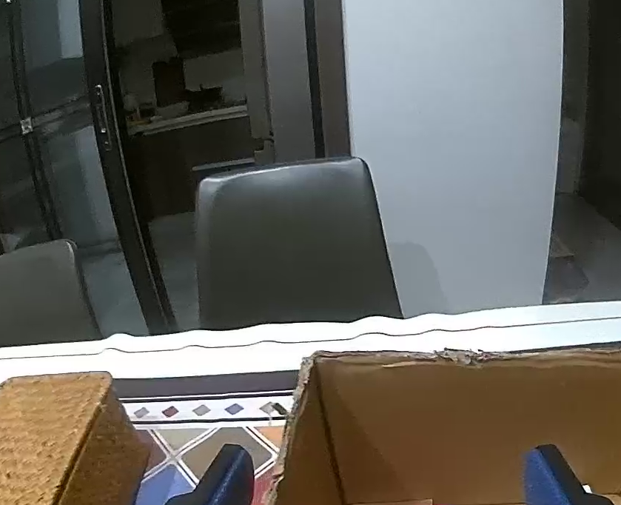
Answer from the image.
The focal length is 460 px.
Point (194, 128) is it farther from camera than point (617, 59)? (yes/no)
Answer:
Yes.
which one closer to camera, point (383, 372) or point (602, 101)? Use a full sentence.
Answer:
Looking at point (383, 372) and point (602, 101), the camera sits closer to point (383, 372).
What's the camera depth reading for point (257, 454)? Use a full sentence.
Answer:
From the viewpoint of this photo, point (257, 454) is 378 mm away.
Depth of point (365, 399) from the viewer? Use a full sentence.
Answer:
Point (365, 399) lies at roughly 252 mm from the camera.
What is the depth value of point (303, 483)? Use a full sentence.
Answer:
From the lens, point (303, 483) is about 206 mm away.
